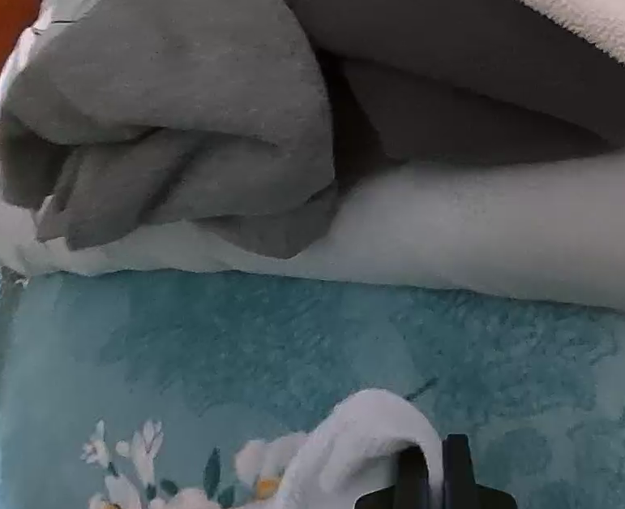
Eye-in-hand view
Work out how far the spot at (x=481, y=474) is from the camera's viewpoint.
About 6.3 inches
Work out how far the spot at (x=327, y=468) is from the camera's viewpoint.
About 4.7 inches
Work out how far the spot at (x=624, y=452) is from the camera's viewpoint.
About 5.3 inches
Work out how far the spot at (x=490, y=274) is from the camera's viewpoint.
About 6.5 inches
